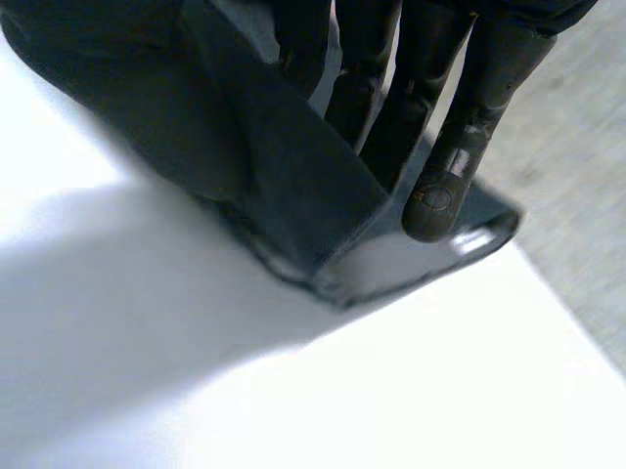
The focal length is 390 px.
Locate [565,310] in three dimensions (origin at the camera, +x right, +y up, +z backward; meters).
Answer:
(0.349, -0.108, -0.520)

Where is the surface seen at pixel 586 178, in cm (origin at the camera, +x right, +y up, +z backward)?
(36.0, 6.9, -49.7)

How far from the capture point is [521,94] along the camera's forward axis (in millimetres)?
521

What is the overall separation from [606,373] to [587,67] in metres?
0.388

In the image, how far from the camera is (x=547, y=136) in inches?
20.20

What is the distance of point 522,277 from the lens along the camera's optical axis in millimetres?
492

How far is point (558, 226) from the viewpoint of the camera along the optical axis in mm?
523

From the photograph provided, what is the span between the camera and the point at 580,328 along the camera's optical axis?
521mm

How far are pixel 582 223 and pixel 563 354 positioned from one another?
0.180 meters

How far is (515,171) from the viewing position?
54.1cm

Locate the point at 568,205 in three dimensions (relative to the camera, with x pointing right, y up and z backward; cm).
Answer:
(34.8, 3.4, -51.2)

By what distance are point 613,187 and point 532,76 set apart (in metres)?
0.176

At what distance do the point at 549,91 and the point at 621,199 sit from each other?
166 millimetres

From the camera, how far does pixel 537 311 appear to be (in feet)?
1.519

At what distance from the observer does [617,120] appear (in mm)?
471

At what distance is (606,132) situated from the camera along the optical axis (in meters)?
0.478
